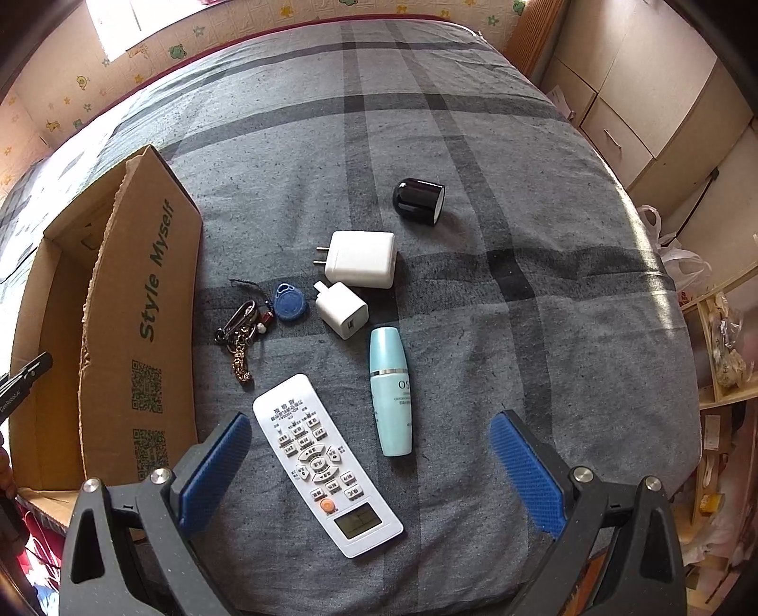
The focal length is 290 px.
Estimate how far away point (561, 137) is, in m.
0.287
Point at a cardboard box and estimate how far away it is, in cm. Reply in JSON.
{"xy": [130, 373], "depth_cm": 13.2}
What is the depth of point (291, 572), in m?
0.158
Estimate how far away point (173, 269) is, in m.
0.201
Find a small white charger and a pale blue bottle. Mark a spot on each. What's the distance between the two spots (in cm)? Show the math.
Small white charger: at (359, 257), depth: about 21.7 cm
Pale blue bottle: at (388, 366), depth: about 19.2 cm
Difference in the image plane: about 8.2 cm
Depth difference = 21.7 - 19.2 = 2.5 cm
Distance = sqrt(difference in the image plane^2 + depth difference^2) = sqrt(8.2^2 + 2.5^2) = 8.6 cm
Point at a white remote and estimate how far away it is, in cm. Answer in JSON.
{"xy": [309, 446], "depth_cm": 18.1}
